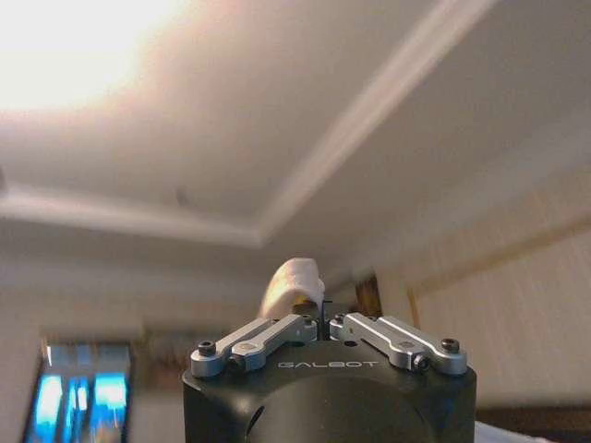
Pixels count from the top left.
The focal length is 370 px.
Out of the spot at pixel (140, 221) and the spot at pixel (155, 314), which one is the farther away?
The spot at pixel (155, 314) is the more distant one.
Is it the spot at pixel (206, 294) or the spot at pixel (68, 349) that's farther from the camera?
The spot at pixel (206, 294) is farther.
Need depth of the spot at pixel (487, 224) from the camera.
I'd say 7.1 feet.
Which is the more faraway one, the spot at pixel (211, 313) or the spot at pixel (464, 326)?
The spot at pixel (211, 313) sits farther back.
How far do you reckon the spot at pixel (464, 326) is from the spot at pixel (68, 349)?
Roughly 8.9 feet in a straight line.
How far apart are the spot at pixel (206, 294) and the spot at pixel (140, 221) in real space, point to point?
Best guess: 3.7 feet.
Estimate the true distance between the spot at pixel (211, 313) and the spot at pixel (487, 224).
Looks like 7.6 feet.
